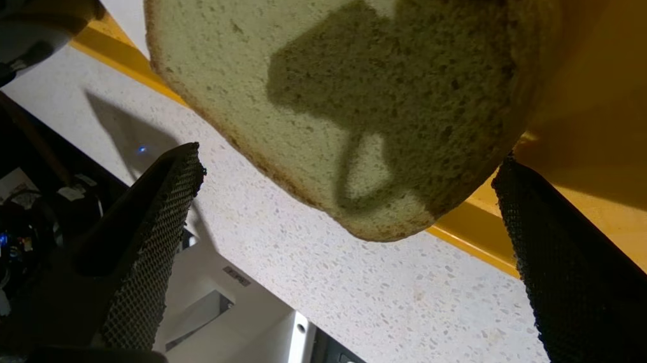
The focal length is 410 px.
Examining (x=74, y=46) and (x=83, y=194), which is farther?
(x=83, y=194)

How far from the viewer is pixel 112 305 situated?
2.66 inches

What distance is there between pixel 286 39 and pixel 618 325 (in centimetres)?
9.8

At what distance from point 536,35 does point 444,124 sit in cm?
2.5

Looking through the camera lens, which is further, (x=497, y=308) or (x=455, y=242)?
(x=497, y=308)

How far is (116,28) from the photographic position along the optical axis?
227 millimetres

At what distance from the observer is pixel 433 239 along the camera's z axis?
171 millimetres

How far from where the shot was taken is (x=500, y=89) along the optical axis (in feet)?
0.276

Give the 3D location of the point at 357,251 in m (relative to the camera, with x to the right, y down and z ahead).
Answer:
(0.017, 0.036, 0.211)

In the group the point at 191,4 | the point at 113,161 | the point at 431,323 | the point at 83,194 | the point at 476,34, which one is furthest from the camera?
the point at 83,194

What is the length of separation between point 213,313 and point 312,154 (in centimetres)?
36.4

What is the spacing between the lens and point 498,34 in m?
0.079

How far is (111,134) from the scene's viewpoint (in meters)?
0.332

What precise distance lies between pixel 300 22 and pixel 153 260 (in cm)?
6.9

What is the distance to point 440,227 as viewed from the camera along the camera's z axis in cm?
14.8

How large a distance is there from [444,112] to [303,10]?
45 millimetres

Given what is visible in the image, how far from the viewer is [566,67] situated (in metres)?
0.103

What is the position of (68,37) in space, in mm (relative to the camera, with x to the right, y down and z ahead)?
(-144, -81, 226)

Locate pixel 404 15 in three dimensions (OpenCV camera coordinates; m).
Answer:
(0.017, -0.035, 0.089)

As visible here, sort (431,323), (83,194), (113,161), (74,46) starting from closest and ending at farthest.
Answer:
(431,323) < (74,46) < (113,161) < (83,194)

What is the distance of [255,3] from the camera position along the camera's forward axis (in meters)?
0.115

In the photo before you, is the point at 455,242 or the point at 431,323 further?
the point at 431,323
